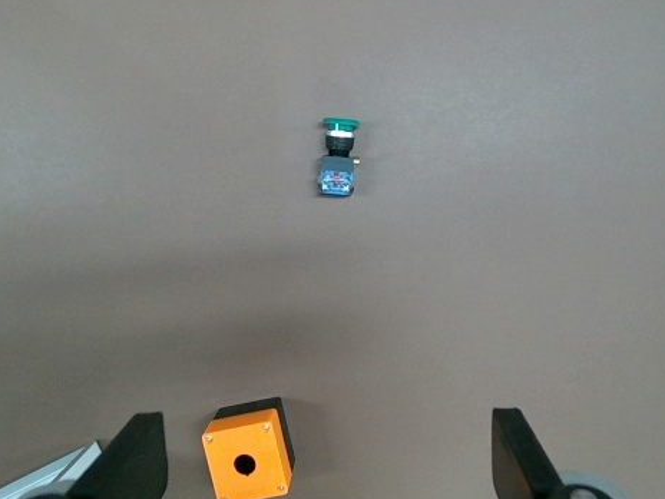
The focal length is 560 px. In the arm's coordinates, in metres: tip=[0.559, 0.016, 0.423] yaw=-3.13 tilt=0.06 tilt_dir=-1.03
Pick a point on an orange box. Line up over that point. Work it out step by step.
Orange box: at (245, 438)
Where the gripper would land: (364, 246)
Gap right in the image ≈ -0.119 m
Gap up in the image ≈ -0.183 m
Image right, in the arm's axes = (cos(yaw), sin(yaw)) = (cos(-3.13), sin(-3.13)) = (-1.000, -0.012)
Image up, in the arm's axes = (-sin(yaw), cos(yaw)) = (0.012, -1.000)
Move = gap right × image right + gap up × image up = -0.119 × (-1.000, -0.012) + (-0.183) × (0.012, -1.000) = (0.117, 0.184) m
Goal = tip + move = (0.559, 0.016) + (0.117, 0.184) = (0.676, 0.200) m
Distance to move = √(0.117² + 0.184²) = 0.218 m
Lined up to begin with (within 0.02 m)? 0.218 ≥ 0.02, so no
